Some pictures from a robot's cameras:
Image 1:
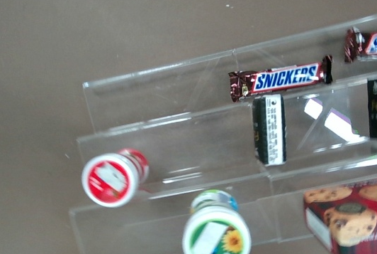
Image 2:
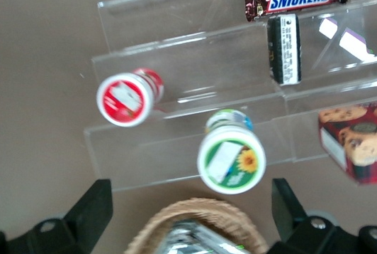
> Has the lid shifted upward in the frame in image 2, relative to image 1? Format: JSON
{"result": "yes"}
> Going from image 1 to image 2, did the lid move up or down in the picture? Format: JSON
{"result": "up"}
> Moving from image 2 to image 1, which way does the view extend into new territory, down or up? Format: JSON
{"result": "up"}
